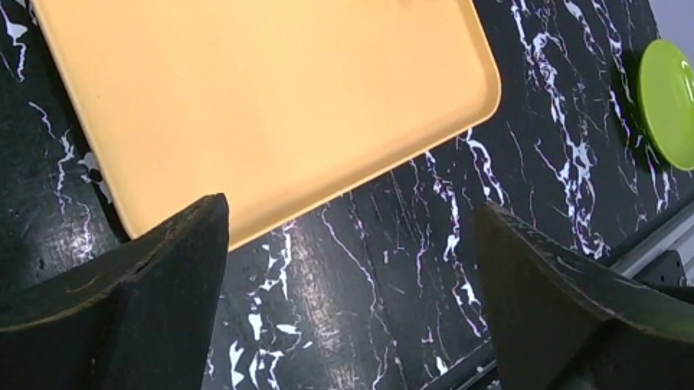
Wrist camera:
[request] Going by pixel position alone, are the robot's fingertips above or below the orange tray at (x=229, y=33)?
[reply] below
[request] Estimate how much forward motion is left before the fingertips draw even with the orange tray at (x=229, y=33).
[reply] 17.5 cm
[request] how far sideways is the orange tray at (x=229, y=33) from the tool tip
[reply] 7.5 cm left
